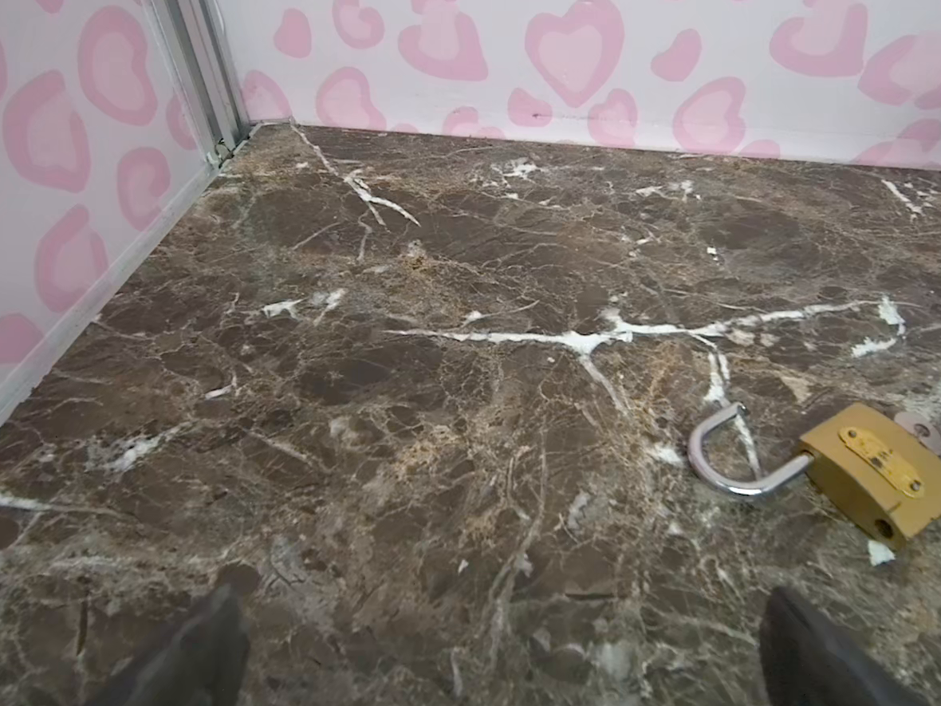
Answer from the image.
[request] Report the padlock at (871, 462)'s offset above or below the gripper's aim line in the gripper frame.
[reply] Down by 5.6 centimeters
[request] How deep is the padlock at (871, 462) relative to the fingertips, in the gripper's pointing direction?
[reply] 10.0 centimeters
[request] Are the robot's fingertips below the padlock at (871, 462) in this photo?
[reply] Yes
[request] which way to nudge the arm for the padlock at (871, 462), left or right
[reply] Right
